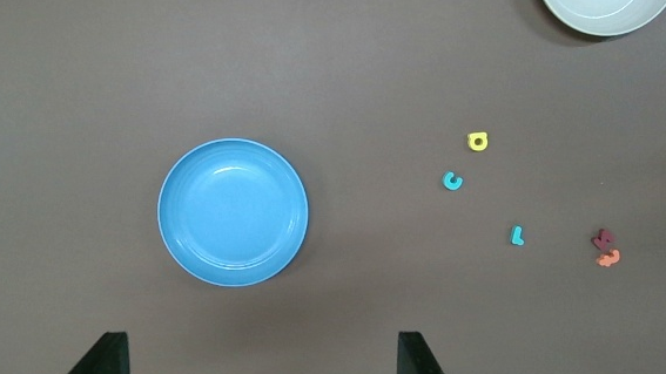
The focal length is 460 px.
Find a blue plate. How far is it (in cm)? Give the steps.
Pixel: (234, 204)
Endpoints: (159, 212), (307, 212)
Size in the image = 307 - 159 = 148 px
Actual size ≈ 19.5 cm
Distance from the camera = focal length · actual size / size in the image = 460 · 19.5 / 148 = 60.6 cm
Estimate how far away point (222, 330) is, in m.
0.636
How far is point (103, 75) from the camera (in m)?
0.604
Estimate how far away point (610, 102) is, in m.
0.622
